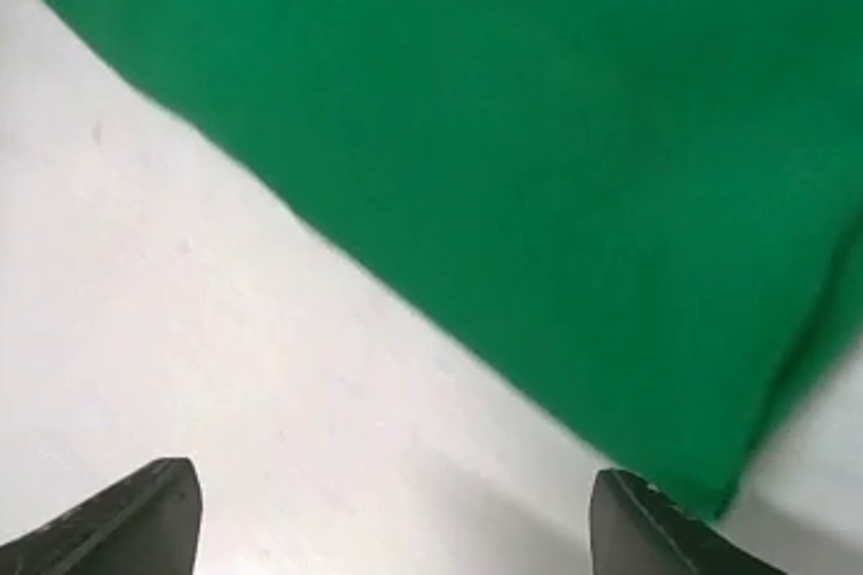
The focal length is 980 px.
With the gripper as reference, the green t-shirt at (581,71) sits to the right.
The green t-shirt at (581,71) lies ahead of the gripper tips, along the gripper axis, by 73 millimeters.
